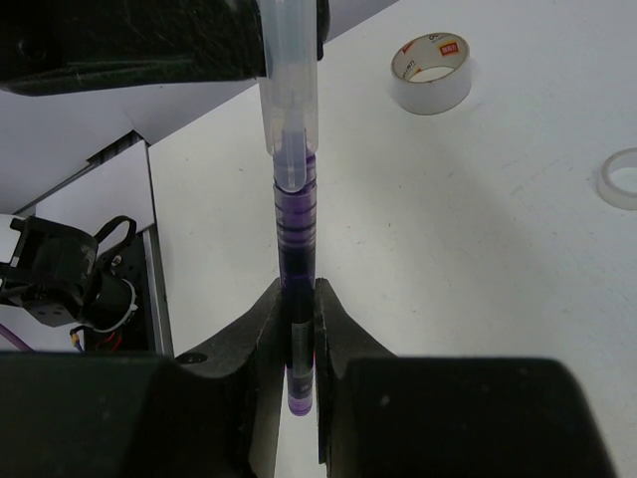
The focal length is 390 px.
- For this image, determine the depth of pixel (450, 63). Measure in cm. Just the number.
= 45.9
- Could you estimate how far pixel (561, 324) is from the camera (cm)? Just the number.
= 30.1
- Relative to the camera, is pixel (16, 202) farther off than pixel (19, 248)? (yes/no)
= yes
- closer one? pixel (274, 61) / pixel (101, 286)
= pixel (274, 61)
